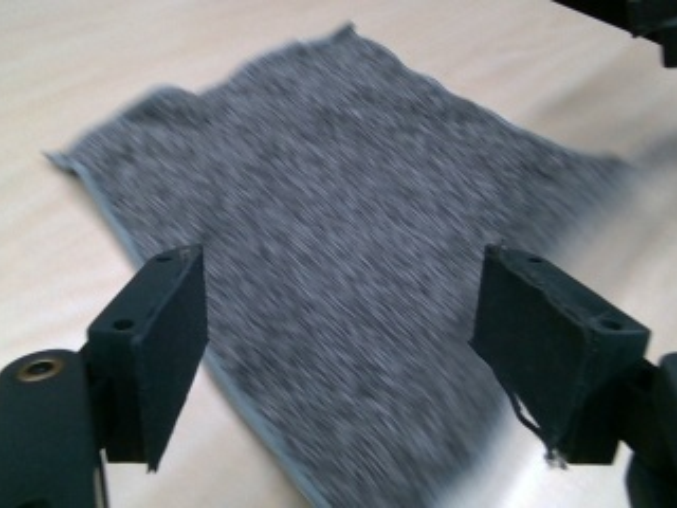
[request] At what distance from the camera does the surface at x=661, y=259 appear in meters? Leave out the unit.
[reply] 0.272
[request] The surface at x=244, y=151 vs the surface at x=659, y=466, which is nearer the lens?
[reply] surface at x=659, y=466
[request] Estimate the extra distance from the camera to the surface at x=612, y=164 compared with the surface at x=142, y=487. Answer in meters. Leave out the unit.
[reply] 0.158
